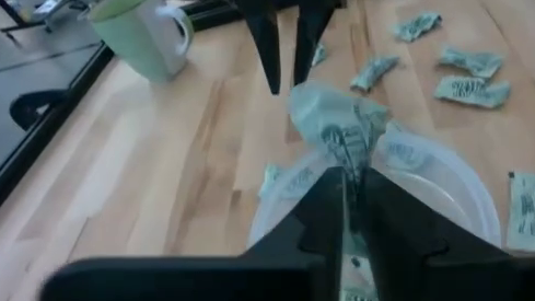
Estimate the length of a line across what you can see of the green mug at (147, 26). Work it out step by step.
True span ≈ 8.5 cm
Endpoints: (121, 57), (166, 5)
Apparent span = √((166 − 121)² + (57 − 5)²) = 69 px
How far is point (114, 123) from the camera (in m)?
0.428
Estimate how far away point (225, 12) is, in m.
0.538
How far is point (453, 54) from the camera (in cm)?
34.3
